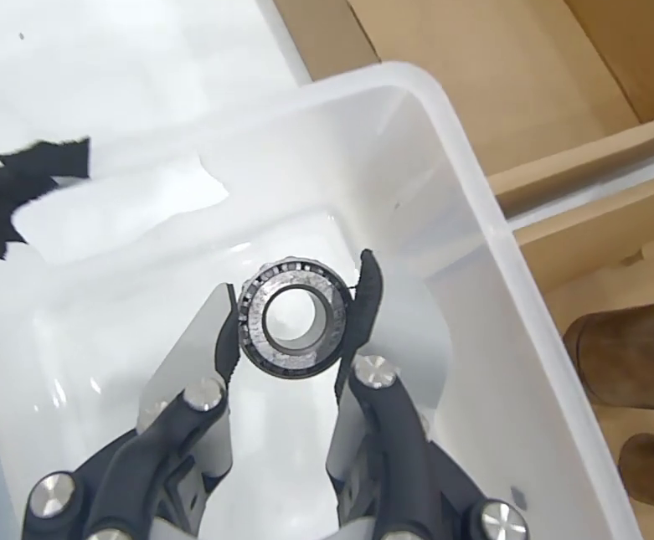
Which is at less depth: point (x=269, y=429) or point (x=574, y=32)?
=> Point (x=269, y=429) is closer.
how far apart point (x=33, y=378) and point (x=12, y=459)
=> About 3.9 cm apart.
Now find how far point (x=325, y=18) is from point (x=72, y=59).
=> Around 14.8 cm, point to point.
